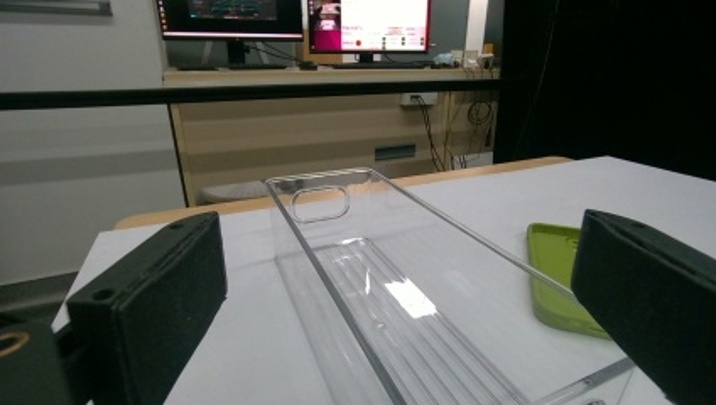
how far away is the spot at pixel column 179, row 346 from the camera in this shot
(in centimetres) Roughly 7.1 centimetres.
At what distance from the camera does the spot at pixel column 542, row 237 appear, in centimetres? Maybe 36.3 centimetres.
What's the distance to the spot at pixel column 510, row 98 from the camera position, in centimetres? That's 153.3 centimetres.
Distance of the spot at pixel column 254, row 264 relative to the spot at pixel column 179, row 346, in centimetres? Just about 26.6 centimetres.
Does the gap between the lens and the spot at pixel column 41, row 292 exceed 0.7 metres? yes
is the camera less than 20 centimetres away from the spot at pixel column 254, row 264 no
